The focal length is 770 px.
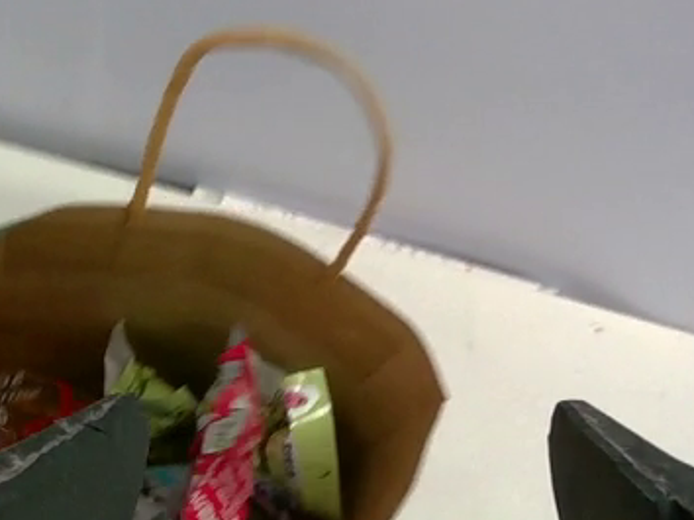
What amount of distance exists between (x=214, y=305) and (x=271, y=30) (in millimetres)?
191

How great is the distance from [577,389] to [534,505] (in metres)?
0.111

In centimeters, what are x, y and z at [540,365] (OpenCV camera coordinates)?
(16.0, 8.8, 62.7)

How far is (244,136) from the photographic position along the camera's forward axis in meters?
0.542

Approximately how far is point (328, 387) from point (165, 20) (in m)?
0.245

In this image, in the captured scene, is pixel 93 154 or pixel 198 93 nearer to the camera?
pixel 198 93

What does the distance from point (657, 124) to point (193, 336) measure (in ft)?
1.040

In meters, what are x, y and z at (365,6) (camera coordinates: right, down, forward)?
(0.010, -0.135, 0.424)

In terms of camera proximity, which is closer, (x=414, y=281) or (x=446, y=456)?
(x=446, y=456)

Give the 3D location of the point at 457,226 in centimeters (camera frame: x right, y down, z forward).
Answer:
(8.7, -2.5, 60.5)

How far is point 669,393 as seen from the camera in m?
0.665

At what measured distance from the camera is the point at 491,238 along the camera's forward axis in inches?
24.18

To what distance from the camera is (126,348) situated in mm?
339

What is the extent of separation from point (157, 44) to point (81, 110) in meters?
0.096

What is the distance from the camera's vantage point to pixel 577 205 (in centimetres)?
56.2

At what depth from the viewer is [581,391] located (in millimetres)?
631

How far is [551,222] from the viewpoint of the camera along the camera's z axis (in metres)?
0.587

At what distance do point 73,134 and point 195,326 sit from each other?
278 mm

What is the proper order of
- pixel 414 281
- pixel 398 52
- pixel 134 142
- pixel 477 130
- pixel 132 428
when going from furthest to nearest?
pixel 414 281
pixel 134 142
pixel 477 130
pixel 398 52
pixel 132 428

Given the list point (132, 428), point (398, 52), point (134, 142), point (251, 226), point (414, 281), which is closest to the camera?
point (132, 428)

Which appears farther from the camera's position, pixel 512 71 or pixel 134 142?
pixel 134 142

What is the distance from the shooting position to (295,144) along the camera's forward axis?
0.543m

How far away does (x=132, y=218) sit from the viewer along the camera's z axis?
0.268 metres
